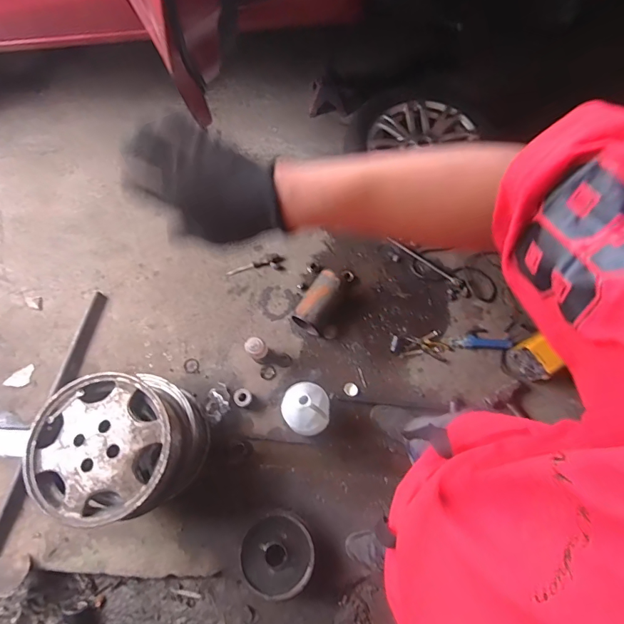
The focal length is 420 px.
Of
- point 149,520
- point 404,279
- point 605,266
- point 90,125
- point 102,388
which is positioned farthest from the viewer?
point 90,125

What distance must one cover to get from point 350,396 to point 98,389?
76.8 centimetres

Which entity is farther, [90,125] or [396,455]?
[90,125]

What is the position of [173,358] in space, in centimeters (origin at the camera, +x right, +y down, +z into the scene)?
(-49.0, 16.5, 147.1)

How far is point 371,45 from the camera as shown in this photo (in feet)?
5.202

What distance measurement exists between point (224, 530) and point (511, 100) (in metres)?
2.050

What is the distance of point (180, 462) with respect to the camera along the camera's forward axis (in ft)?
3.833

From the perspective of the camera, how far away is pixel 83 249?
65.34 inches

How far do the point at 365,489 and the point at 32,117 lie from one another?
208.4 cm

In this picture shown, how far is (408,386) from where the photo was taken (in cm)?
139.0

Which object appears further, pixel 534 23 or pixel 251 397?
pixel 534 23

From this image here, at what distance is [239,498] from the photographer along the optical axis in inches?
51.44

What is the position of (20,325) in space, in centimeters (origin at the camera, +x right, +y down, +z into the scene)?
(-110.0, 5.2, 156.2)

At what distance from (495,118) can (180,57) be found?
160.6cm

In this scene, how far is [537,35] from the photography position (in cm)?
165.1

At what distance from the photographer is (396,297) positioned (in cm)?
151.2

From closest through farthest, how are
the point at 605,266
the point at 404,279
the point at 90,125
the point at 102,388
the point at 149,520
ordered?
the point at 605,266, the point at 102,388, the point at 149,520, the point at 404,279, the point at 90,125

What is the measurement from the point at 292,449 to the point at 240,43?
1.646 meters

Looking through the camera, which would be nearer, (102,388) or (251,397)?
(102,388)

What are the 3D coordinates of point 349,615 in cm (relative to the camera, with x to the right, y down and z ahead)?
(10.7, 87.9, 120.1)

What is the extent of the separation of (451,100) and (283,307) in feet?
3.460

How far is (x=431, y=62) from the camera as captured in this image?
5.154 ft

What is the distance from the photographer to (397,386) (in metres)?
1.393
